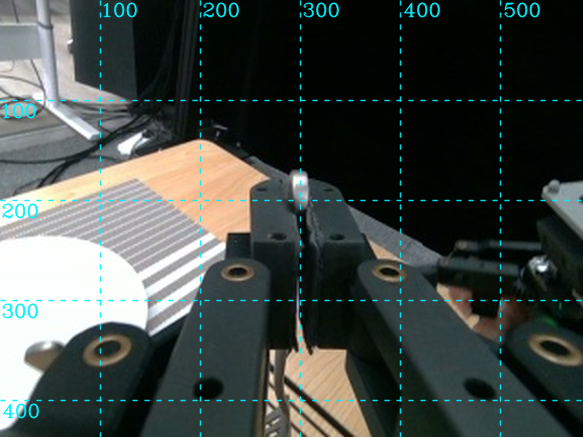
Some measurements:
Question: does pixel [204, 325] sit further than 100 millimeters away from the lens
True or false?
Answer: False.

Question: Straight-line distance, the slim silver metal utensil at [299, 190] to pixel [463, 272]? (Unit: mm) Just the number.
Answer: 215

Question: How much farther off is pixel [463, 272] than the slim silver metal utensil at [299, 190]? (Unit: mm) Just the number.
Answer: 176

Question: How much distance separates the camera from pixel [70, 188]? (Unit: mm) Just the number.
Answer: 497

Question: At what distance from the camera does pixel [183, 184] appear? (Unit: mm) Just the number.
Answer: 568

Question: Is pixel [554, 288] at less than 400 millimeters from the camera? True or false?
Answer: True.

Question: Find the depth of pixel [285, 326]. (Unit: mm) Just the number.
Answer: 87

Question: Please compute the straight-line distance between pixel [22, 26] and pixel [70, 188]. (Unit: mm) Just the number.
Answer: 1552

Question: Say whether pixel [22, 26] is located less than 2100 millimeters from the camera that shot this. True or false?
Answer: True.

